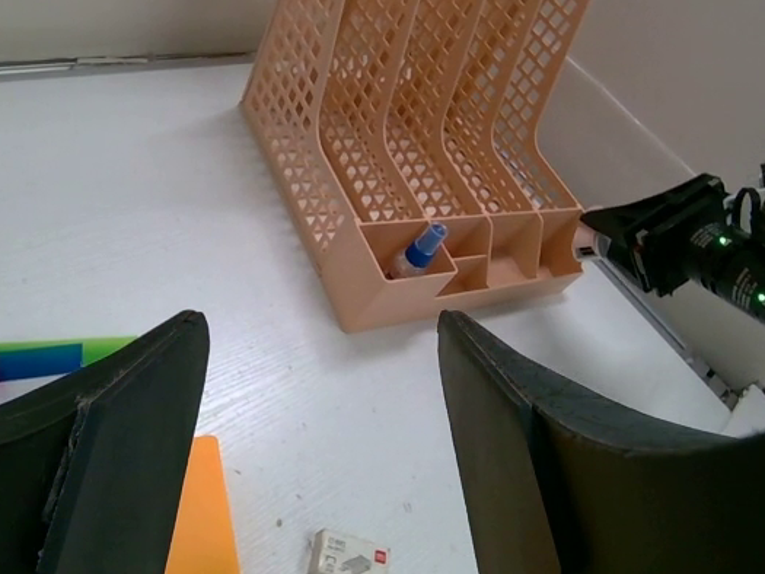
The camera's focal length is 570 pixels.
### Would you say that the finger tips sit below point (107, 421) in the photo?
No.

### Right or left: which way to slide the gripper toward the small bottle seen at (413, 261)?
right

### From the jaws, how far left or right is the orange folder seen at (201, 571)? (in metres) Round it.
Probably 0.08 metres to the left.

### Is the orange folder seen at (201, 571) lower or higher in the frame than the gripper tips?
The orange folder seen at (201, 571) is lower in the frame.

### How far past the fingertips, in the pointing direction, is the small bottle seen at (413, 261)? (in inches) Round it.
It's 9 inches.

